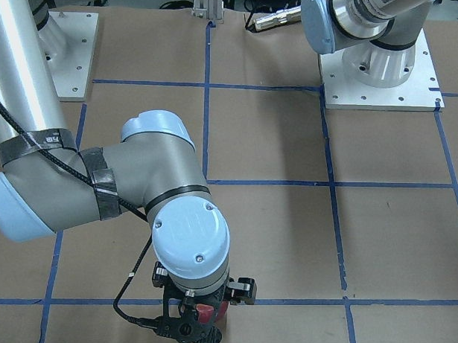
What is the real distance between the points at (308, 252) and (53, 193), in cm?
49.1
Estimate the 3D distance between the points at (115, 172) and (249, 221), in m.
0.420
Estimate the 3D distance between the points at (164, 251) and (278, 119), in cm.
61.5
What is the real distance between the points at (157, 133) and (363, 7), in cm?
45.7
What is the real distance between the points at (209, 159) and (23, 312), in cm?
42.4
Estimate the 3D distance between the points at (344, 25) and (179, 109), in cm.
36.0
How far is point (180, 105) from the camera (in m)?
1.053
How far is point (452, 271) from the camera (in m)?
0.903
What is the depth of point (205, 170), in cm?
98.5
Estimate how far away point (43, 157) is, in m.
0.529
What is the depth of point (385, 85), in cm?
109.7
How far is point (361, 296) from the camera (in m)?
0.869
